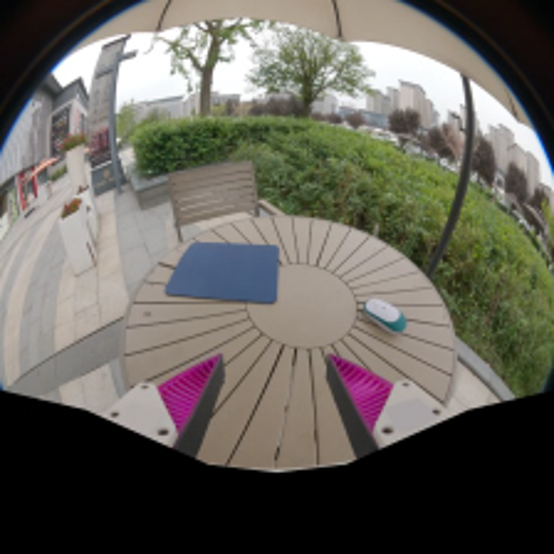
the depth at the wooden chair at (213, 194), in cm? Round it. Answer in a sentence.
Looking through the camera, the wooden chair at (213, 194) is about 104 cm away.

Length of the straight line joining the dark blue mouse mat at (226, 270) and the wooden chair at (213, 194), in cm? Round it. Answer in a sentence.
The Euclidean distance from the dark blue mouse mat at (226, 270) to the wooden chair at (213, 194) measures 70 cm.

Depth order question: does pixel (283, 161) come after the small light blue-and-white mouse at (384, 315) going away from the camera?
yes

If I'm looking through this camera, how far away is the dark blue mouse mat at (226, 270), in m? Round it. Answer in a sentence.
From the viewpoint of this photo, the dark blue mouse mat at (226, 270) is 0.51 m away.

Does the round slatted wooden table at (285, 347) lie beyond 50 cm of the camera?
no

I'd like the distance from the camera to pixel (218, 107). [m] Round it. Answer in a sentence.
From the viewpoint of this photo, pixel (218, 107) is 3.71 m away.

